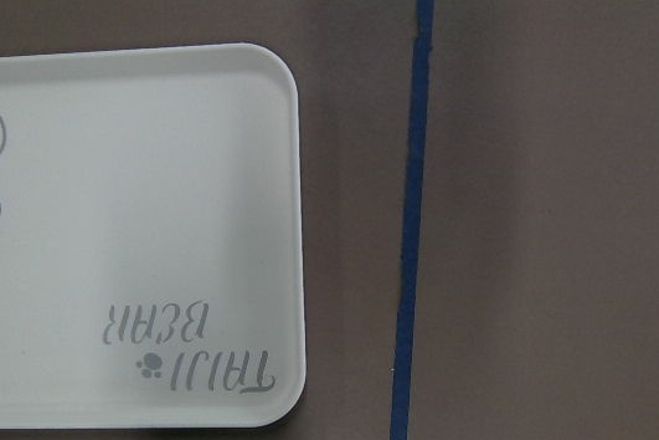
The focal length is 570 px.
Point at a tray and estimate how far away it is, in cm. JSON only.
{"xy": [107, 249], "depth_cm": 34.9}
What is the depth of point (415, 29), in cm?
33.6
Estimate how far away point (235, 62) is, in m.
0.339
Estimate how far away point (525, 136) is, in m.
0.332
